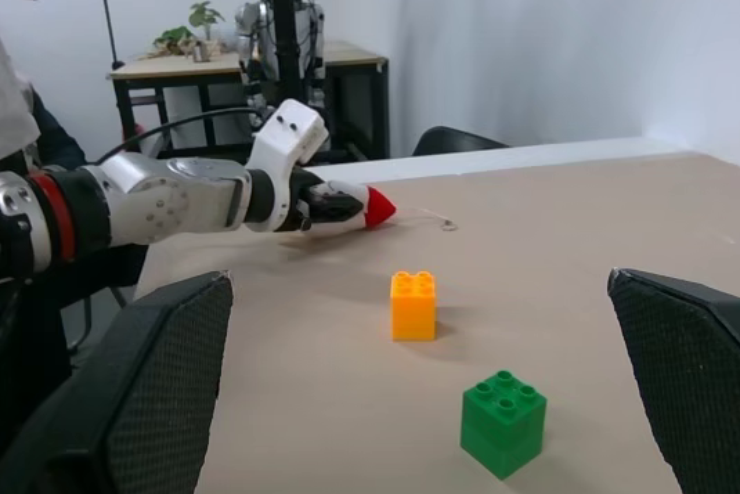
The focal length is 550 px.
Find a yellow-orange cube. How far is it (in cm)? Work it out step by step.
Position in the image: (414, 305)
Opposite edges: (412, 274), (412, 339)
Span in the image = 339 - 274 = 65 px
Physical span ~ 4.5 cm
Depth = focal length * physical span / span in the image = 550 * 4.5 / 65 = 38.1 cm
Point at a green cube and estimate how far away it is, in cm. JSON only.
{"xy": [504, 411], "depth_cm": 25.9}
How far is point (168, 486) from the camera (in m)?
0.069
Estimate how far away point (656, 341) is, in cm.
8.5
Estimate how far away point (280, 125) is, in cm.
45.6
